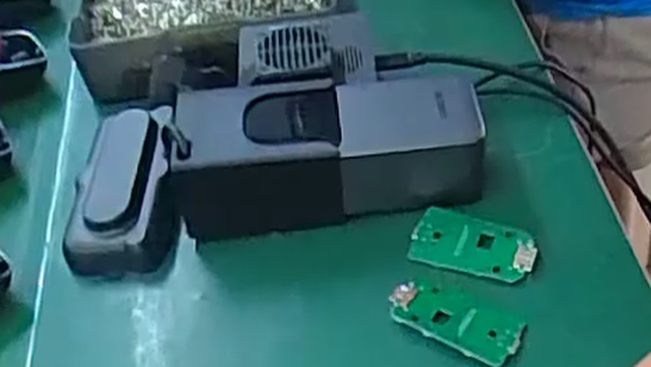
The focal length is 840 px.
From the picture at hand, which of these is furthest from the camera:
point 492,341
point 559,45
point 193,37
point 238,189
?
point 559,45

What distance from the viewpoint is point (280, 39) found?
1.578ft

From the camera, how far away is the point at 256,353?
0.418 meters

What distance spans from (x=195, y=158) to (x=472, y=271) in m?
0.147

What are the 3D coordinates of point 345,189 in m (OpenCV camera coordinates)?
(0.011, 0.003, 0.443)

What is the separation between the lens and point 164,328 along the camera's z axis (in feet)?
1.408

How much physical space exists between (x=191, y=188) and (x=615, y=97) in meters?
0.452

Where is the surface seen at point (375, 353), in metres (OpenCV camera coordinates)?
(0.025, 0.081, 0.410)

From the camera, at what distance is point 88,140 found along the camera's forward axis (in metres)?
0.512

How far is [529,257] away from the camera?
1.372 ft

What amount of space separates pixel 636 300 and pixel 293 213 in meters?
0.180

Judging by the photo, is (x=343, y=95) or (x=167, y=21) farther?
(x=167, y=21)

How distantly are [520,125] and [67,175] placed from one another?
0.260 meters

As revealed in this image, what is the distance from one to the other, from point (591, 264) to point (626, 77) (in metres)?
0.363

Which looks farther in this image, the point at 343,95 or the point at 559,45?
the point at 559,45

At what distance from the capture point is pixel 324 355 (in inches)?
16.20

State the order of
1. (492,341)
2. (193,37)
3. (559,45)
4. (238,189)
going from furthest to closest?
(559,45)
(193,37)
(238,189)
(492,341)

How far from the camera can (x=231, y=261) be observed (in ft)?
1.497

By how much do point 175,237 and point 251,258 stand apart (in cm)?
4.0

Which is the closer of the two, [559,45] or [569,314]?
[569,314]

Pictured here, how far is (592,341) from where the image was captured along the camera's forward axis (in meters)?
0.387

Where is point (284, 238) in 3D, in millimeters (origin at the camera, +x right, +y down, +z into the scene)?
(-20, 29, 461)

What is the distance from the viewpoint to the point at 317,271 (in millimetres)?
450
